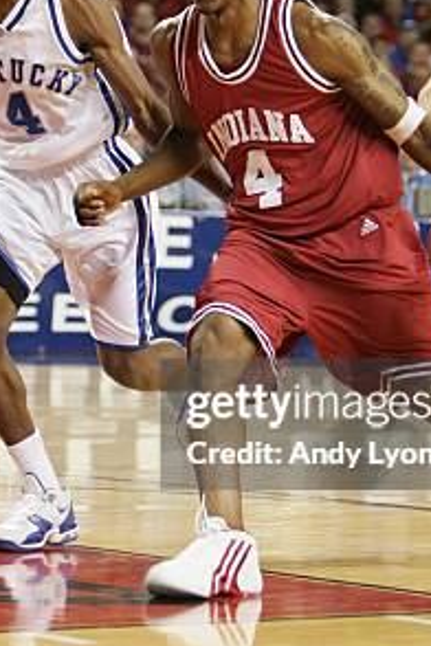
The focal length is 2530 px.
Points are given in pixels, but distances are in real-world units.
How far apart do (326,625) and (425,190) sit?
10168 mm

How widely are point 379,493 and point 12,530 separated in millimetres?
2178

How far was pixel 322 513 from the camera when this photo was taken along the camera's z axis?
7944 mm

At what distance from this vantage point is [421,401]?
672 cm

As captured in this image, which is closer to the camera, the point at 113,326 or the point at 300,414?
the point at 113,326

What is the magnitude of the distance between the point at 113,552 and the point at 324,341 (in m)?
0.85

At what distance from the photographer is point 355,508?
8.10 metres

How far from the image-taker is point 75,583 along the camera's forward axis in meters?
6.20

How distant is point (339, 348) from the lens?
6.52m

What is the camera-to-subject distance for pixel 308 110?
638cm

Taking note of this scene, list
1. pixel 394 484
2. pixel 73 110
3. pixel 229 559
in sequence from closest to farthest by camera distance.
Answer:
pixel 229 559
pixel 73 110
pixel 394 484

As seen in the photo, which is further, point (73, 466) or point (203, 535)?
point (73, 466)

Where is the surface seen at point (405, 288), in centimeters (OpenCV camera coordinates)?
(49, -9, 657)

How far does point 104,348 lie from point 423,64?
11.6m

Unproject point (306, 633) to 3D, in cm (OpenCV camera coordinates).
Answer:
(20, 67, 550)

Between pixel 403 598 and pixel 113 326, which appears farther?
pixel 113 326

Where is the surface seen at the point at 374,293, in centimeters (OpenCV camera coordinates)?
(41, -8, 652)

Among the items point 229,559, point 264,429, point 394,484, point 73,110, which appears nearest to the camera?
point 229,559

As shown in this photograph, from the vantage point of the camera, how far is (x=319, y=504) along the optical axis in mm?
8213

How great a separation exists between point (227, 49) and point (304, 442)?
4.58 metres

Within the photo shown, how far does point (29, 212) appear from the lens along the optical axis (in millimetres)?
6922

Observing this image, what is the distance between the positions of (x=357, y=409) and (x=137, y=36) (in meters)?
6.82

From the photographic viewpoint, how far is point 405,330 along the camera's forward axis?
6.57 meters
